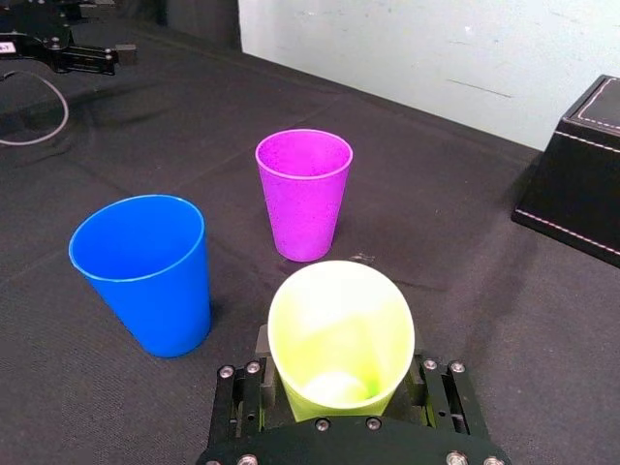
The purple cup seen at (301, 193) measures 2.1 inches across.
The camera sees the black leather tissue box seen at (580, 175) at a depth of 10.9 inches.
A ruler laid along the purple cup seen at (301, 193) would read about 3.7 inches.
